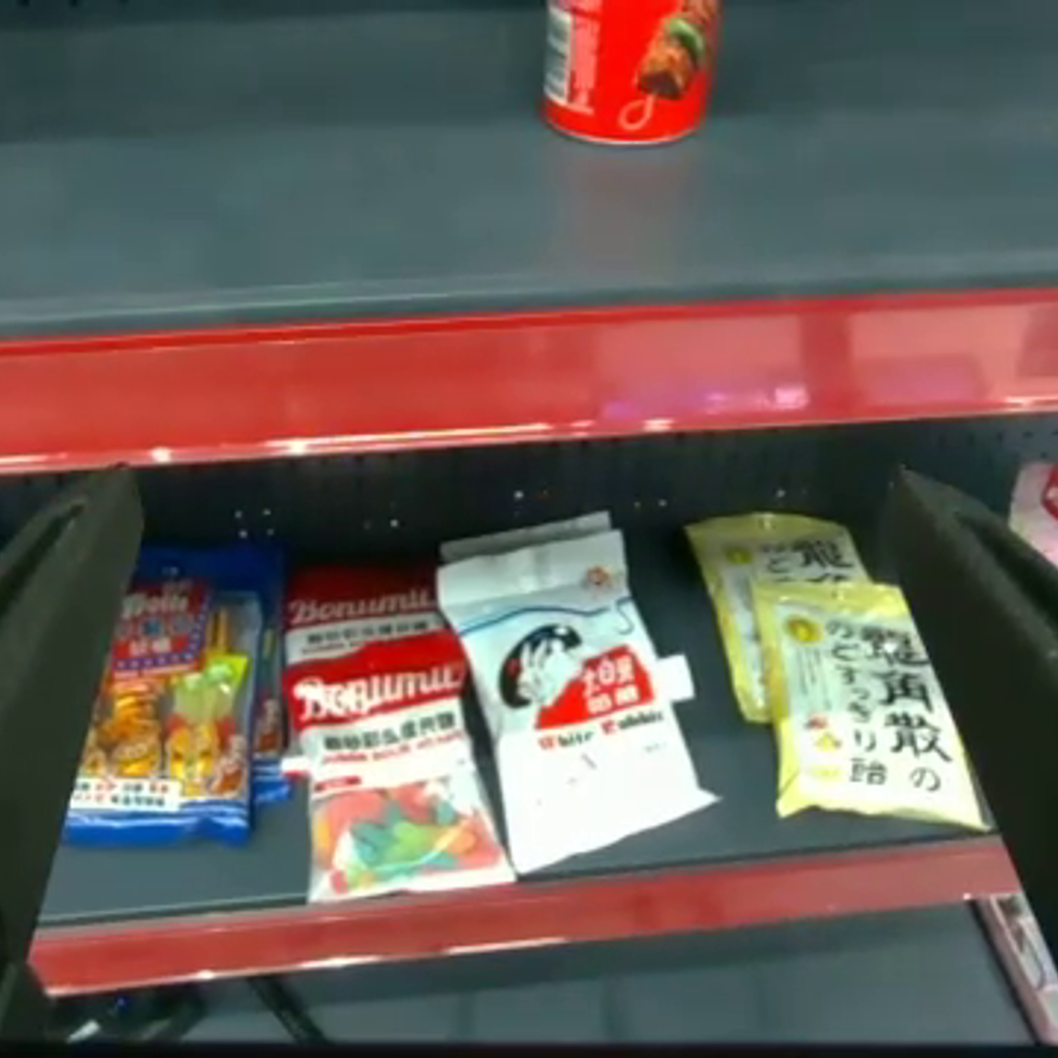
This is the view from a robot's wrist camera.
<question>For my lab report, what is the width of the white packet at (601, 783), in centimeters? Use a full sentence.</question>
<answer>The white packet at (601, 783) has a width of 12.6 centimeters.</answer>
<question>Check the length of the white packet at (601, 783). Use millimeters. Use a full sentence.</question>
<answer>In real life, the white packet at (601, 783) is about 212 millimeters long.</answer>
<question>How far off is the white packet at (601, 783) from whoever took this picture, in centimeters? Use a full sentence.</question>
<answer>From where the picture was taken, the white packet at (601, 783) is about 62.7 centimeters away.</answer>
